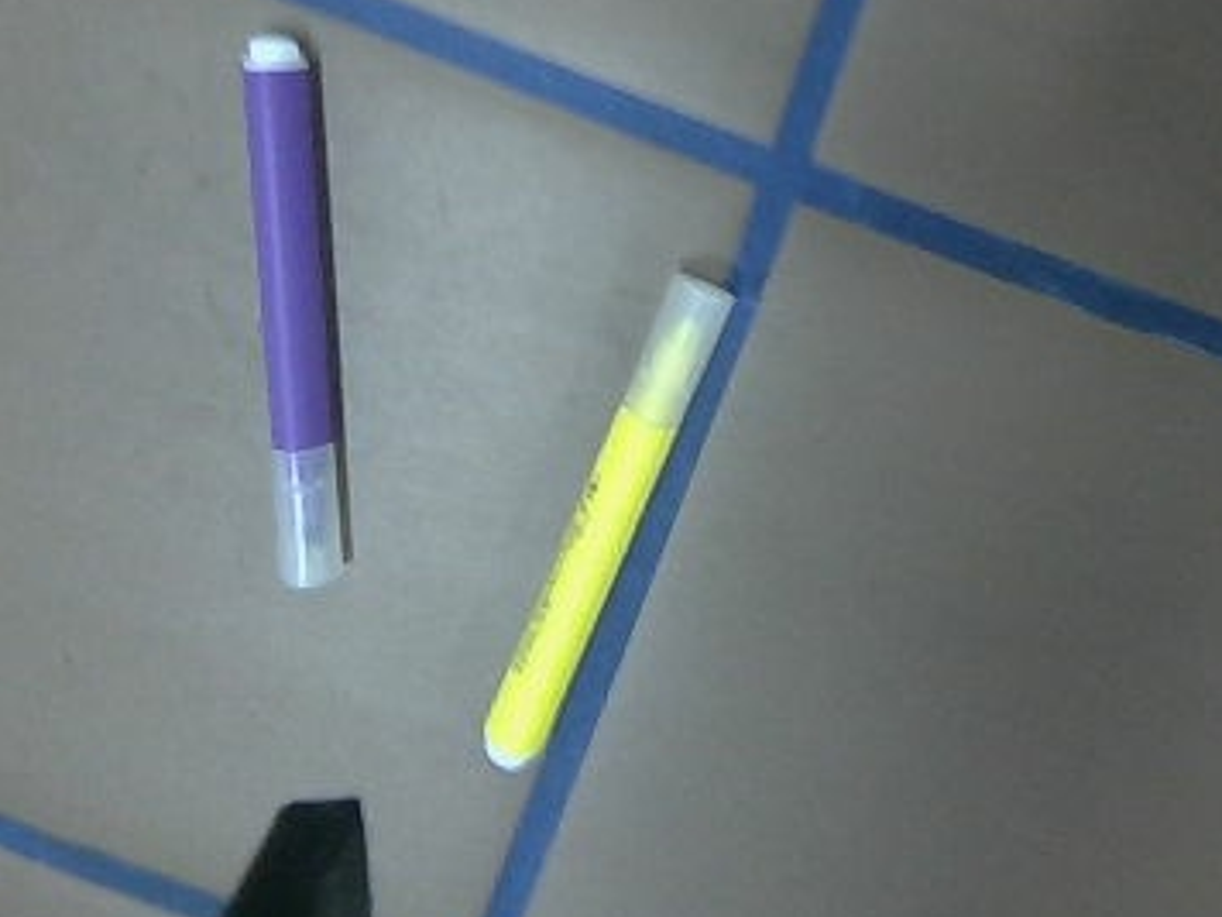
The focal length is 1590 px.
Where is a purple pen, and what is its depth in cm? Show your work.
Pixel: (279, 77)
Endpoints: (275, 34), (317, 585)
Apparent span = √((317 − 275)² + (585 − 34)²) = 553 px
Physical span ≈ 13.7 cm
Depth = focal length × physical span / apparent span = 1590 × 13.7 / 553 = 39.4 cm
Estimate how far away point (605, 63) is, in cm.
38.2
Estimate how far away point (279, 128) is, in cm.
37.8
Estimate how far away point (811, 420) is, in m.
0.395
